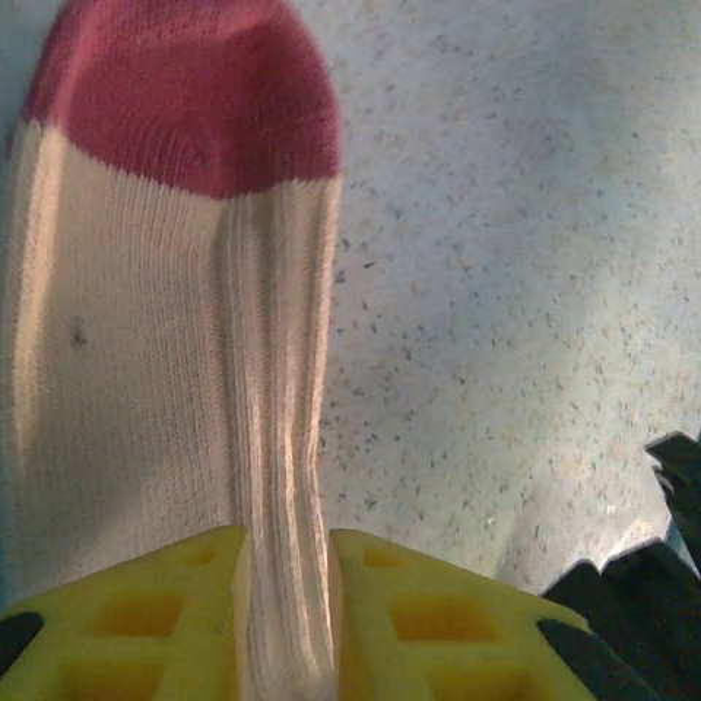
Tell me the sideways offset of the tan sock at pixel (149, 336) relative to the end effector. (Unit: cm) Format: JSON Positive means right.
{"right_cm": -3.0}
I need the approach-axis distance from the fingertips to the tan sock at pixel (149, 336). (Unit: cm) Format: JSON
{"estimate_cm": 4.4}
